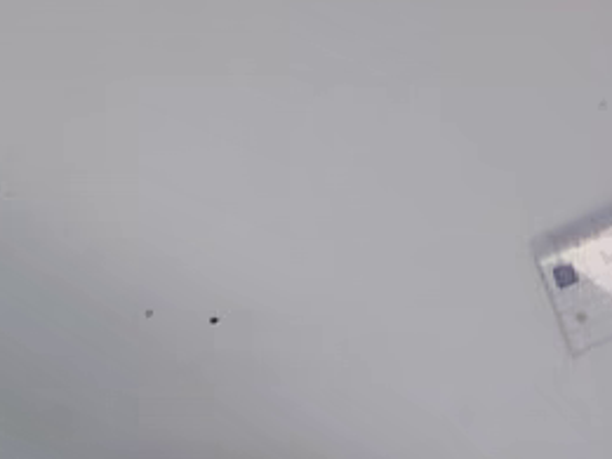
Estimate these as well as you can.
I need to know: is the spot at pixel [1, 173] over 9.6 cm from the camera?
yes
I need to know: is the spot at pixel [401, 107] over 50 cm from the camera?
no
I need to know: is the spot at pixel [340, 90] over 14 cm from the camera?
yes
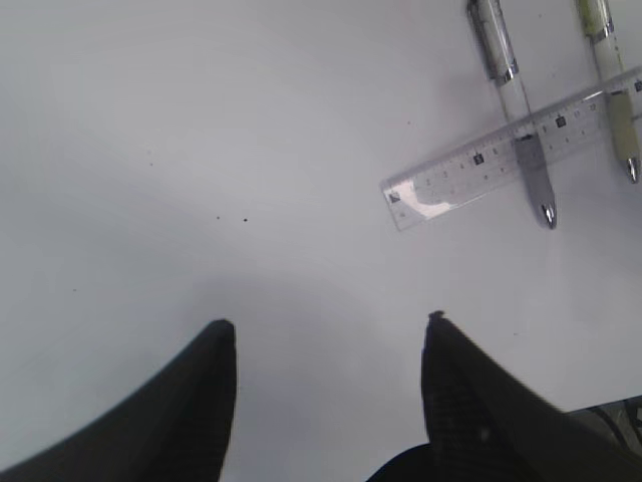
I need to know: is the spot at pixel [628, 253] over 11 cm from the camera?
yes
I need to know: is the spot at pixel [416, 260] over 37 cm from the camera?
no
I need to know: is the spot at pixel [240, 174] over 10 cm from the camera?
yes
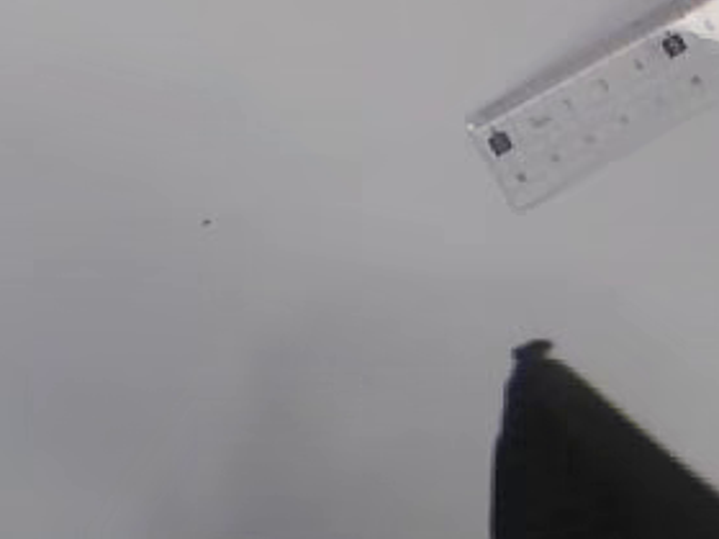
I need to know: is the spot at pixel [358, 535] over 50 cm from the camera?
no
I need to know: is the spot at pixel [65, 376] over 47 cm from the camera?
no
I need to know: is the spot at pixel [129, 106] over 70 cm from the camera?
no
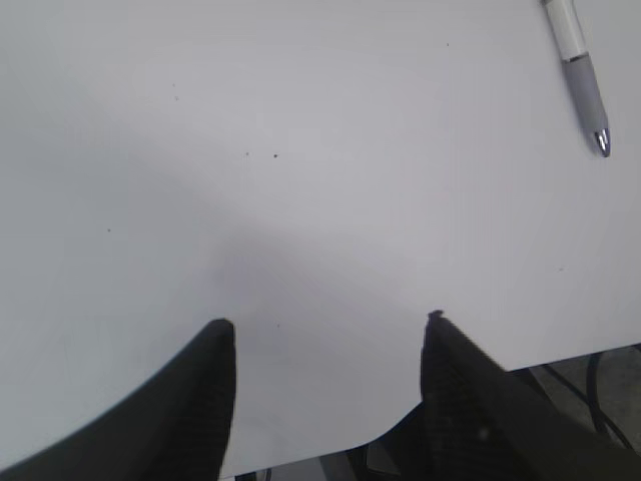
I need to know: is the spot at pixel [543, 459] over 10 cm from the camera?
no
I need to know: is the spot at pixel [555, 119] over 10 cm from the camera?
yes
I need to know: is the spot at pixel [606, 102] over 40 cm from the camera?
no
